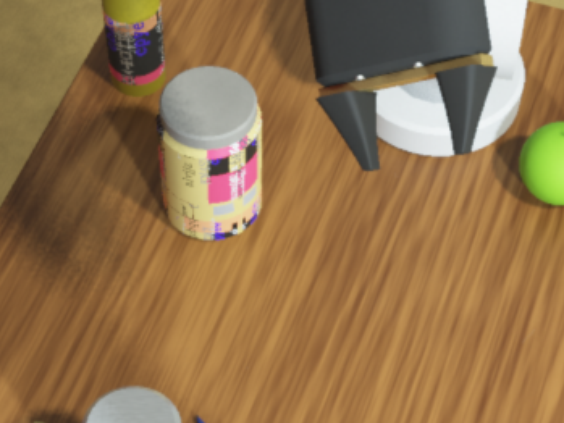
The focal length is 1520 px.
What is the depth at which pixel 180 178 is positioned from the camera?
1158 millimetres

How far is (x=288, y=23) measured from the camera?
136.3 cm

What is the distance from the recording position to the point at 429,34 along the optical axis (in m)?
0.771

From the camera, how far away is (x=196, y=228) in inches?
47.30

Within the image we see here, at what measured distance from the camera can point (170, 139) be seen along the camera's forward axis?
1.136m

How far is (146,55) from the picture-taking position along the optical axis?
1.272m

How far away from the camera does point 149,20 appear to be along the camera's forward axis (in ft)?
4.078

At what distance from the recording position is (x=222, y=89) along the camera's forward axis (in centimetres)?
114.4
